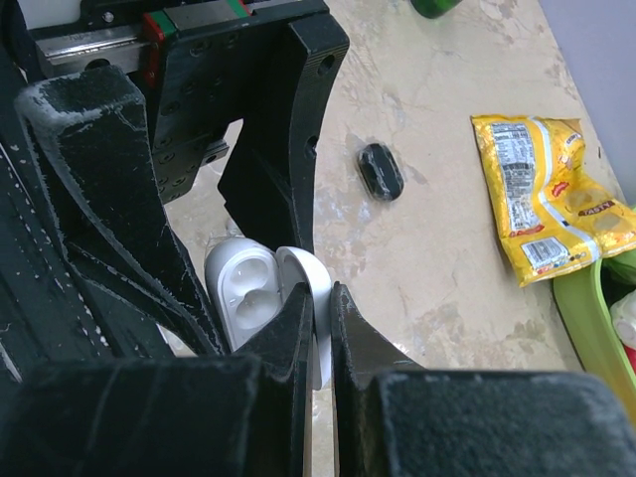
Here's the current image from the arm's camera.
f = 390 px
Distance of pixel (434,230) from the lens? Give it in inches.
18.6
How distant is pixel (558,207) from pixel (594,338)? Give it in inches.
6.8
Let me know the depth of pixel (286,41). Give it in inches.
4.6
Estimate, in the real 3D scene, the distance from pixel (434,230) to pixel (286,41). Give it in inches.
15.2
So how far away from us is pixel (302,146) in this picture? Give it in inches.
5.6
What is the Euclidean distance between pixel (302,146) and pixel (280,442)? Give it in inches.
4.3
